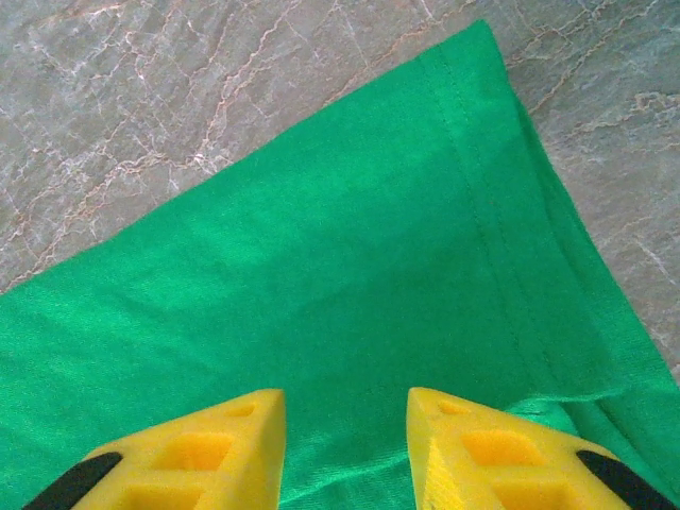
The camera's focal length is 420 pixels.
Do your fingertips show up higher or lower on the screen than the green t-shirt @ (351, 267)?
lower
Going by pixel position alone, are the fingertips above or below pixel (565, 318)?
below
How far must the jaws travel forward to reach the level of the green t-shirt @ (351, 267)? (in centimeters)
5.3cm
